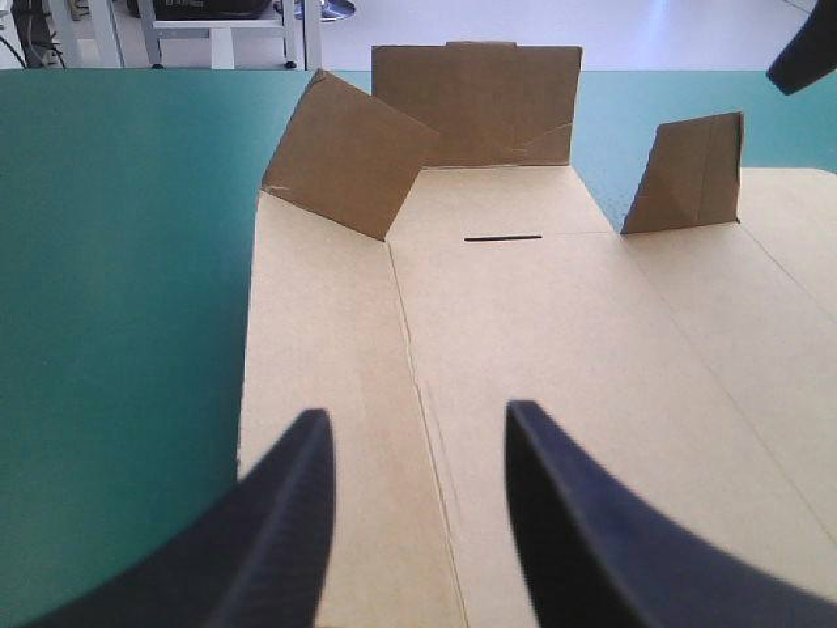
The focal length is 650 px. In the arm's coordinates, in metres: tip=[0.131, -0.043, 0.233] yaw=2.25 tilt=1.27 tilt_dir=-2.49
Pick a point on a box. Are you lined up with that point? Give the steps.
Box: at (549, 340)
Going straight down, the gripper lands: below the picture
Error right in the picture ≈ 0.101 m
Error up in the picture ≈ 0.219 m
Picture right, in the arm's axes = (cos(yaw), sin(yaw)) = (cos(2.25), sin(2.25)) = (-0.628, 0.778)
Picture up, in the arm's axes = (-sin(yaw), cos(yaw)) = (-0.778, -0.628)
Move = error right · picture right + error up · picture up = 0.101 · (-0.628, 0.778) + 0.219 · (-0.778, -0.628) = (-0.234, -0.059) m
Target = tip + move = (0.131, -0.043) + (-0.234, -0.059) = (-0.103, -0.102) m
Distance to move = √((-0.234)² + (-0.059)²) = 0.241 m
Lined up (within 0.02 m)? 0.241 ≥ 0.02, so no
